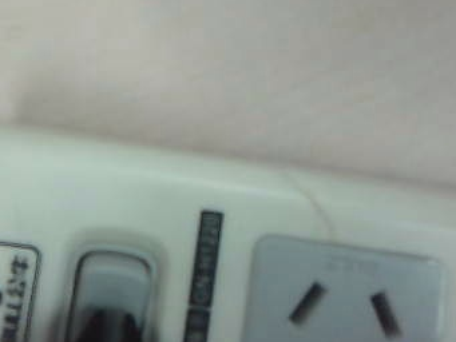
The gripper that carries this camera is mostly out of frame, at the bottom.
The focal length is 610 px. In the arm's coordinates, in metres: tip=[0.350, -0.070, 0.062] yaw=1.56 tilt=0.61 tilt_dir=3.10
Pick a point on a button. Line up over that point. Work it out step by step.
Button: at (110, 297)
Going straight down, the gripper lands at: (123, 277)
Offset right in the picture ≈ 0.000 m
Offset up in the picture ≈ 0.005 m (as if seen from straight overhead; perspective puts the point's pixel below the landing spot)
Picture right, in the arm's axes = (cos(yaw), sin(yaw)) = (cos(1.56), sin(1.56)) = (0.011, 1.000)
Picture up, in the arm's axes = (-sin(yaw), cos(yaw)) = (-1.000, 0.011)
Move = offset right * picture right + offset up * picture up = 0.000 * (0.011, 1.000) + 0.005 * (-1.000, 0.011) = (-0.005, 0.000) m
New position = tip + move = (0.350, -0.070) + (-0.005, 0.000) = (0.345, -0.070) m
Length of the move = sqrt((-0.005)^2 + 0.000^2) = 0.005 m
Lined up already (within 0.02 m)? 0.005 < 0.02, so yes
